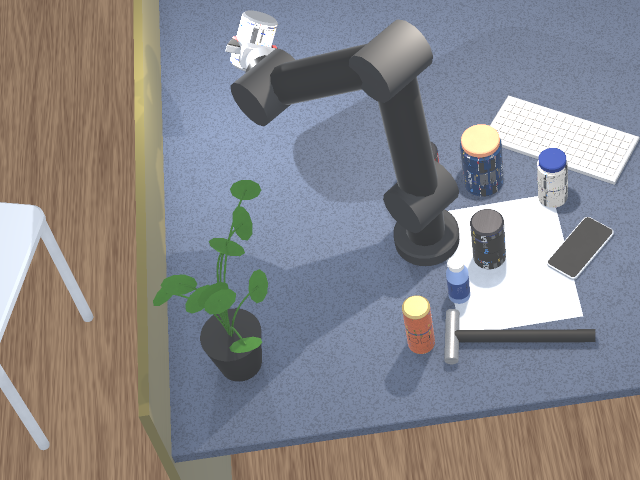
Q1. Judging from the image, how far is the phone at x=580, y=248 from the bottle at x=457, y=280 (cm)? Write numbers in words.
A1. twenty-eight centimetres

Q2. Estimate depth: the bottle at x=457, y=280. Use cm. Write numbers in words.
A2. two hundred seventy-three centimetres

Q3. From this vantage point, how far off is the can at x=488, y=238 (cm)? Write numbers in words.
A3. two hundred seventy-four centimetres

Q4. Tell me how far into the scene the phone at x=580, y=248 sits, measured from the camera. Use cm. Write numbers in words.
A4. two hundred eighty-two centimetres

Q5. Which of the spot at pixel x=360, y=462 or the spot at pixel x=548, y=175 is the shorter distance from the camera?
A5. the spot at pixel x=548, y=175

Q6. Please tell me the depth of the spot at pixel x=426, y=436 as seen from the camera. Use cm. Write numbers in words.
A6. three hundred forty centimetres

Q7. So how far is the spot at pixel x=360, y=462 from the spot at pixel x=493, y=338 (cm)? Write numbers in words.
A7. seventy-nine centimetres

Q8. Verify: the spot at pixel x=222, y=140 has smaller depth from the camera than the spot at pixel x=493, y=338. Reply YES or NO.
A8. NO

